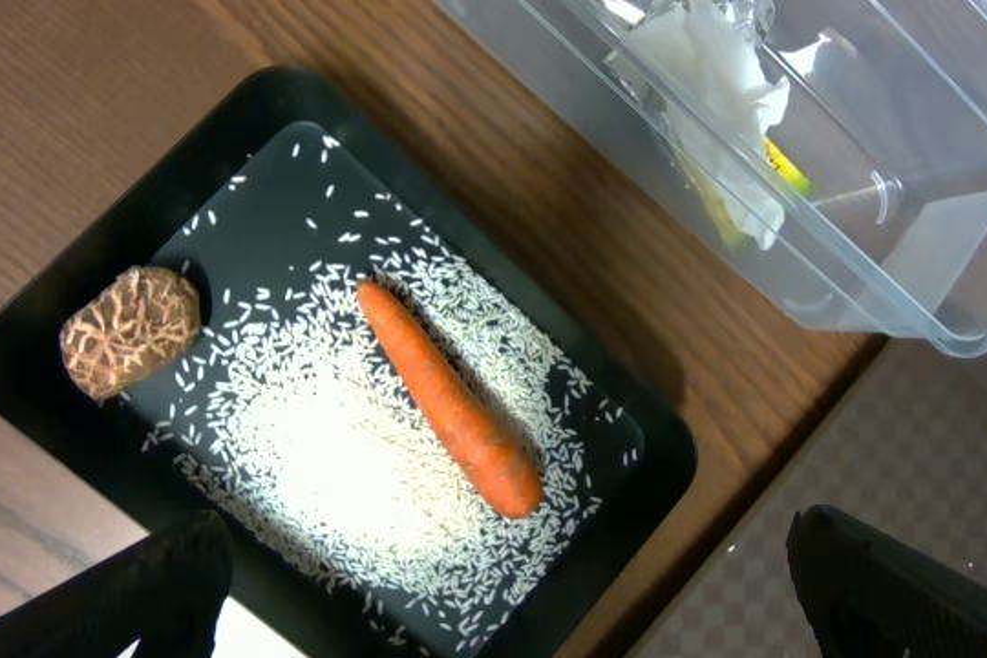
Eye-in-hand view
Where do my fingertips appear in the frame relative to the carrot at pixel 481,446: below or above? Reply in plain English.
In the frame, the fingertips are below the carrot at pixel 481,446.
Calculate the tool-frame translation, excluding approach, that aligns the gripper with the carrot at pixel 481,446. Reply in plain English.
The alignment correction needed for the carrot at pixel 481,446 in the gripper's own frame is 1.3 centimetres left and 9.8 centimetres down.
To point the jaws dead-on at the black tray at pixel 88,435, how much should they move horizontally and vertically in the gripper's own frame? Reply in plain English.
The sideways and vertical offset from the gripper's axis to the black tray at pixel 88,435 is 19.0 centimetres left and 8.7 centimetres down.
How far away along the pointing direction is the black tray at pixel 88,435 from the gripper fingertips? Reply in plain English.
Along the gripper's pointing direction, the black tray at pixel 88,435 lies ahead of the fingertips by 14.6 centimetres.
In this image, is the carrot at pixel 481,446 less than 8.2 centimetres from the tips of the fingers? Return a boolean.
False
